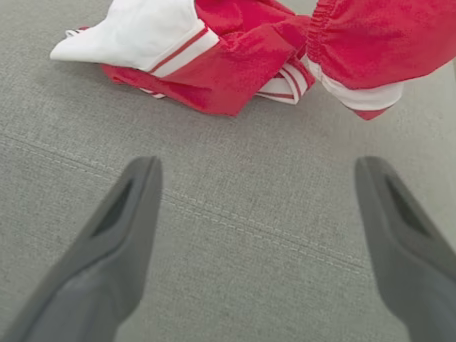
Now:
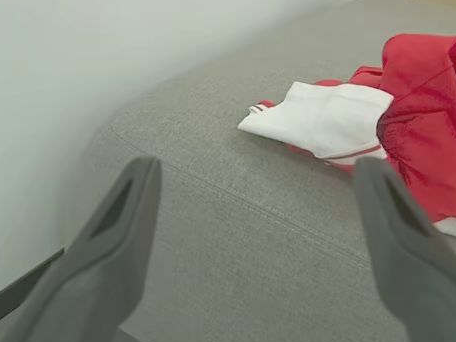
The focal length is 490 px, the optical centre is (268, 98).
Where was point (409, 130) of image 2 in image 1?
[242, 54]
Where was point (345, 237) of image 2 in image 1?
[178, 184]
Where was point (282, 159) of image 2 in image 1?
[103, 99]
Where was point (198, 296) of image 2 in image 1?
[16, 270]
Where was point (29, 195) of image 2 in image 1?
out of view
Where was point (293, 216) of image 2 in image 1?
[116, 166]
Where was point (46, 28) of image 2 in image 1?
out of view
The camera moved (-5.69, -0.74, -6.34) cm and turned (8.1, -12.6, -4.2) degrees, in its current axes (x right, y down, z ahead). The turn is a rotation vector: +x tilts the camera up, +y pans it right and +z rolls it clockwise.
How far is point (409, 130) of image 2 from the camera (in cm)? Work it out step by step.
Match in image 1: (242, 54)
Lens distortion: small
Corrected for the turn = (242, 54) rotated by (-8.1, 12.6, 4.2) degrees = (351, 126)
Shift in x = 351 - 409 = -58 px
Pixels from centre = 351 - 268 = 83 px
Depth = (focal length * move right - pixels from centre * move ahead) / shift = (490 * (-5.69) - 83 * (-6.34)) / (-58) = (-2788.1 - (-526.22)) / (-58) = -2261.88 / (-58) = 39.0 cm
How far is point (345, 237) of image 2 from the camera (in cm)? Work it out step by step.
Match in image 1: (178, 184)
Lens distortion: small
Corrected for the turn = (178, 184) rotated by (-8.1, 12.6, 4.2) degrees = (277, 253)
Shift in x = 277 - 345 = -68 px
Pixels from centre = 277 - 268 = 9 px
Depth = (focal length * move right - pixels from centre * move ahead) / shift = (490 * (-5.69) - 9 * (-6.34)) / (-68) = (-2788.1 - (-57.06)) / (-68) = -2731.04 / (-68) = 40.2 cm
